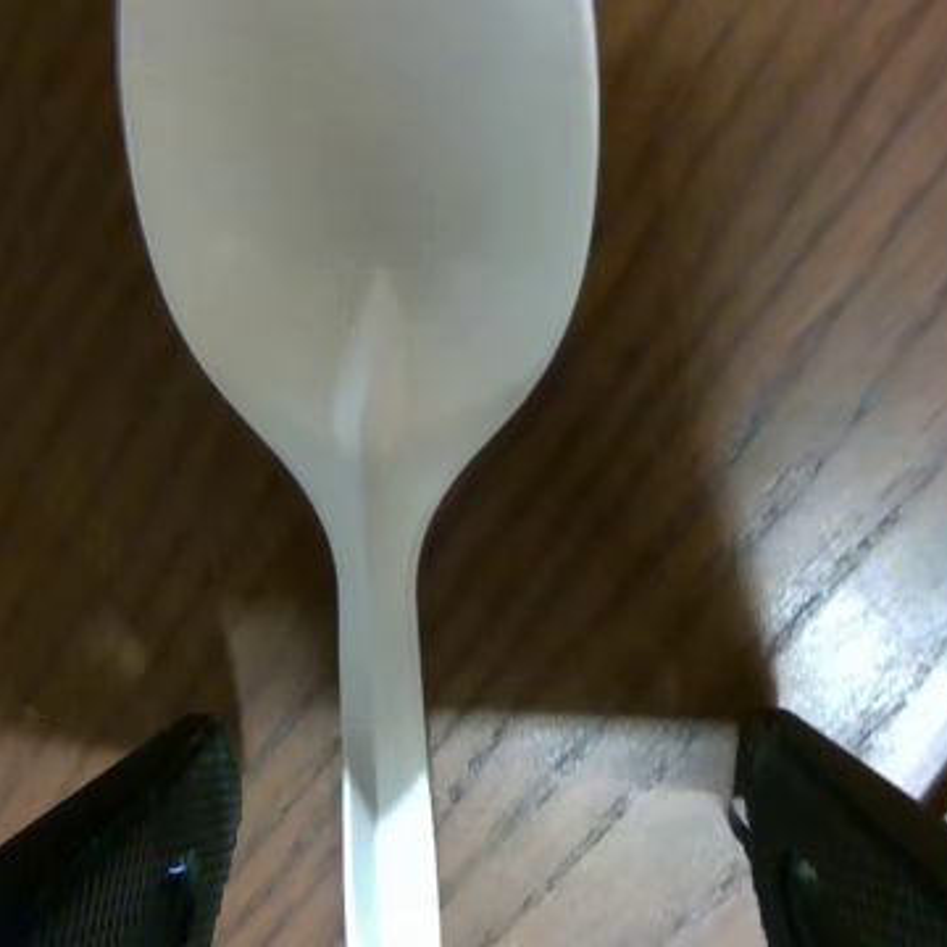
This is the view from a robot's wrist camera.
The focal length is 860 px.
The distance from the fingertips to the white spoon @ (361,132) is 0.068 m.
